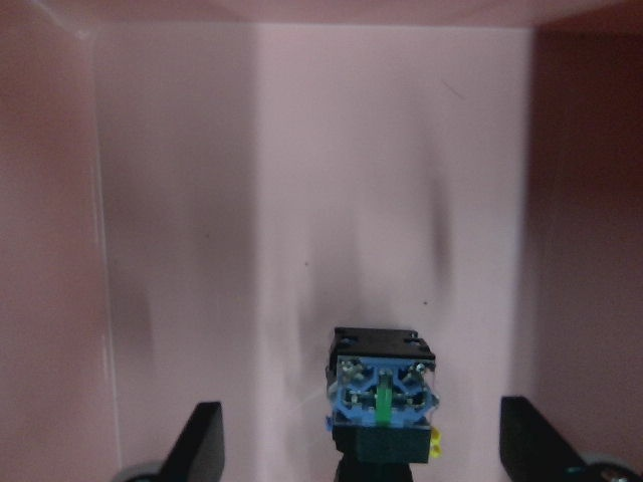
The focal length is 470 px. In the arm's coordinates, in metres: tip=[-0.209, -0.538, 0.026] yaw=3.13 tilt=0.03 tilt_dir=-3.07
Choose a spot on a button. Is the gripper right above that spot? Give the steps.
Button: at (383, 397)
Going straight down, the gripper lands at: (358, 410)
Gap right in the picture ≈ 0.008 m
Gap up in the picture ≈ 0.008 m
Picture right, in the arm's axes = (cos(yaw), sin(yaw)) = (cos(3.13), sin(3.13)) = (-1.000, 0.012)
Picture up, in the arm's axes = (-sin(yaw), cos(yaw)) = (-0.012, -1.000)
Move = gap right × picture right + gap up × picture up = 0.008 × (-1.000, 0.012) + 0.008 × (-0.012, -1.000) = (-0.008, -0.008) m
New position = tip + move = (-0.209, -0.538) + (-0.008, -0.008) = (-0.217, -0.546) m
Distance to move = √((-0.008)² + (-0.008)²) = 0.011 m
Lined up (within 0.02 m)? 0.011 < 0.02, so yes
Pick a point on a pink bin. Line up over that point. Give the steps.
Pink bin: at (59, 251)
Going straight down, the gripper lands at: (358, 410)
Gap right in the picture ≈ -0.094 m
Gap up in the picture ≈ 0.058 m
Picture right, in the arm's axes = (cos(yaw), sin(yaw)) = (cos(3.13), sin(3.13)) = (-1.000, 0.012)
Picture up, in the arm's axes = (-sin(yaw), cos(yaw)) = (-0.012, -1.000)
Move = gap right × picture right + gap up × picture up = -0.094 × (-1.000, 0.012) + 0.058 × (-0.012, -1.000) = (0.093, -0.059) m
New position = tip + move = (-0.209, -0.538) + (0.093, -0.059) = (-0.116, -0.597) m
Distance to move = √(0.093² + (-0.059)²) = 0.110 m
Lined up already (within 0.02 m)? 0.110 ≥ 0.02, so no
